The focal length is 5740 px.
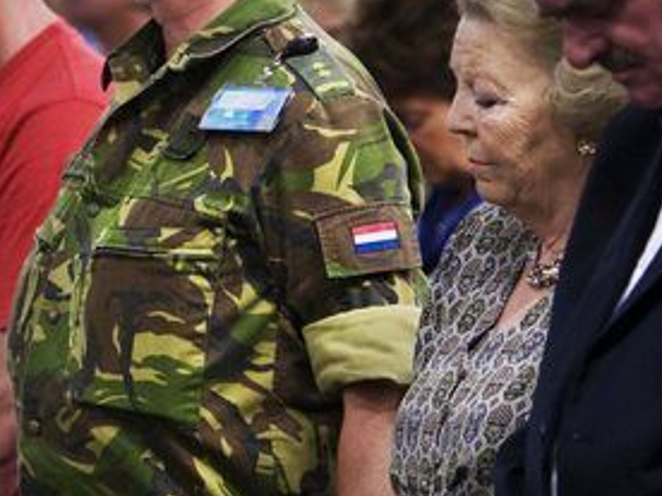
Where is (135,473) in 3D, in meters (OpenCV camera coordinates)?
(-0.25, 0.28, 7.23)

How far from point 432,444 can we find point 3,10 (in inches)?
87.2

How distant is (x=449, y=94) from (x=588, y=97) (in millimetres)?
2500

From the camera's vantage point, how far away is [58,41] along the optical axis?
8711 millimetres

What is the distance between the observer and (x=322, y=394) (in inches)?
284

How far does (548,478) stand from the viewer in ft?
19.5

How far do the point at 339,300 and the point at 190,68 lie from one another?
1.45 ft

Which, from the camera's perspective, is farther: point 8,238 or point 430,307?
point 8,238

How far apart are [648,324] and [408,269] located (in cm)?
149

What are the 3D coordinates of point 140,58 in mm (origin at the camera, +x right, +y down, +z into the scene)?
(-254, -252, 7638)

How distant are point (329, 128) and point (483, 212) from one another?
22 cm

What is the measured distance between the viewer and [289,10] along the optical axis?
7.52 meters

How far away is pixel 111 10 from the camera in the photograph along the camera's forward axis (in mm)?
12594

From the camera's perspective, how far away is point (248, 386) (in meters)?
7.21

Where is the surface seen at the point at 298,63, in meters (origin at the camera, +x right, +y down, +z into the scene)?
(-0.04, -0.24, 7.37)

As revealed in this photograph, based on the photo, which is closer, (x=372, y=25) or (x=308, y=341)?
(x=308, y=341)

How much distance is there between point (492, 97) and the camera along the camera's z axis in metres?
6.83

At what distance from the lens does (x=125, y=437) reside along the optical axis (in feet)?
23.8

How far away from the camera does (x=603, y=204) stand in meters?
6.26

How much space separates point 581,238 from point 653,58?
1.75 ft

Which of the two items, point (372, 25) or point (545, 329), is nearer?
point (545, 329)
